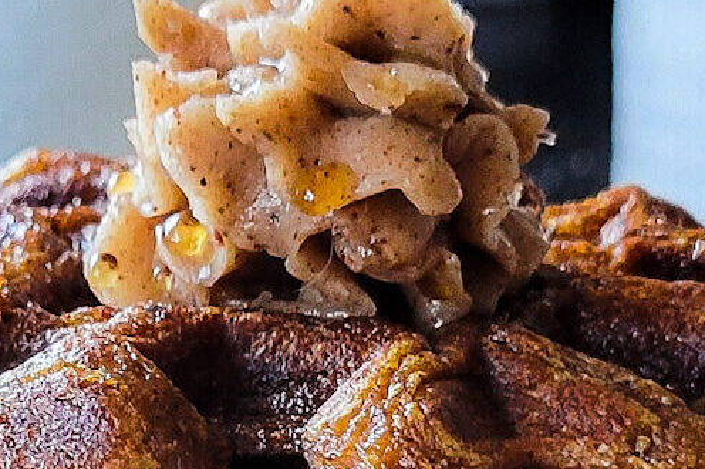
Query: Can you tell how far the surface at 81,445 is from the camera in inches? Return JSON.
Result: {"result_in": 13.3}
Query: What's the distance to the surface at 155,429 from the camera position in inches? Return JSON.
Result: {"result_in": 13.3}
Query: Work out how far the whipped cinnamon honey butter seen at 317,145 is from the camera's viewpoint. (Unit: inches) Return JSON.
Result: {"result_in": 13.4}
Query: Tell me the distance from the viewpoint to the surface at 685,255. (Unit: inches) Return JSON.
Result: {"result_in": 14.6}
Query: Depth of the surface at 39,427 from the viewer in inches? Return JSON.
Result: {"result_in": 13.4}
